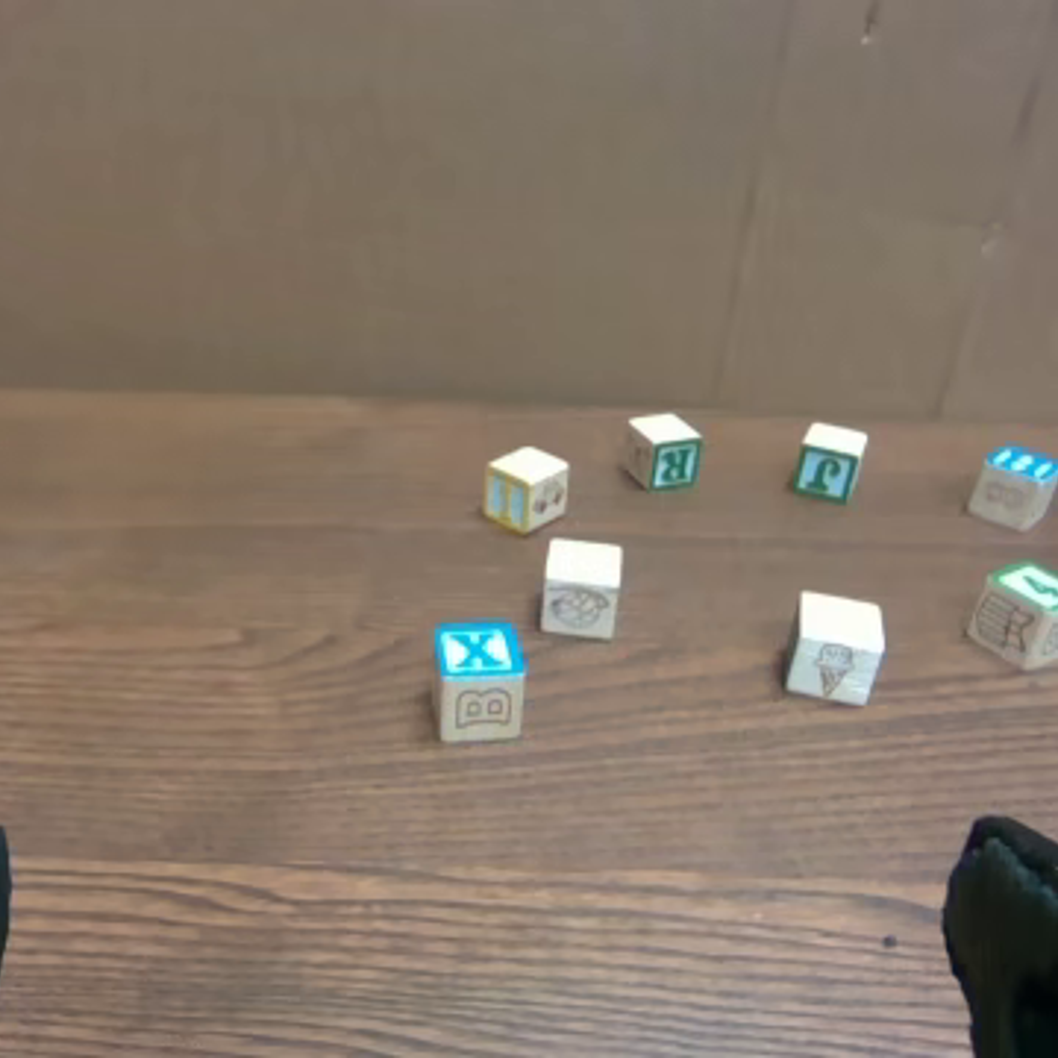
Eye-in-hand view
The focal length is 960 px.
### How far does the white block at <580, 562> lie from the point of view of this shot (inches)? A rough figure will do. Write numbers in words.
Sixteen inches

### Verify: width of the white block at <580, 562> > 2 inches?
No

